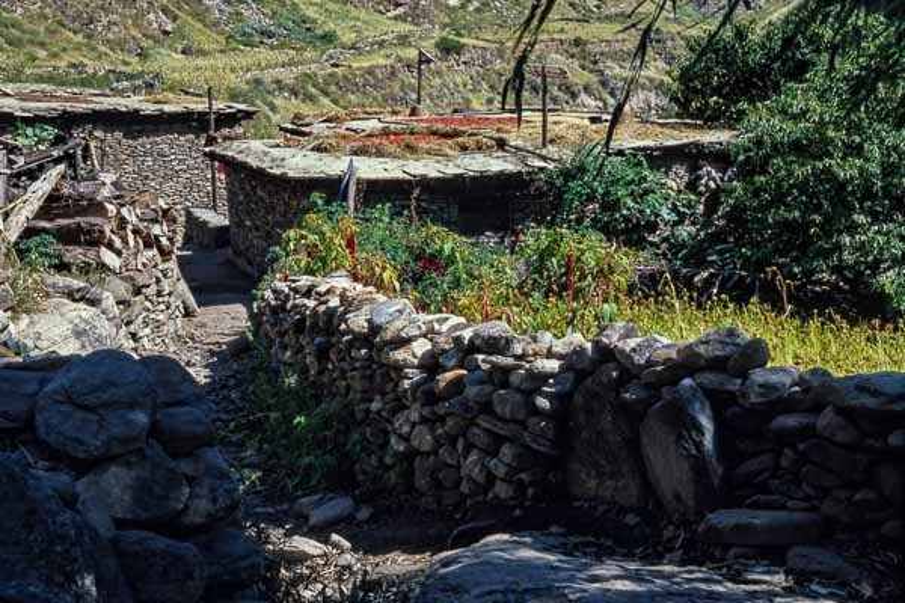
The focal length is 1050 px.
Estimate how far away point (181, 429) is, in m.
4.230
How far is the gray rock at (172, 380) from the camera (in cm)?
448.0
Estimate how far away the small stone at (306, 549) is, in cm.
616.4
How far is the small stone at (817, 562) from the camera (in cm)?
475.4
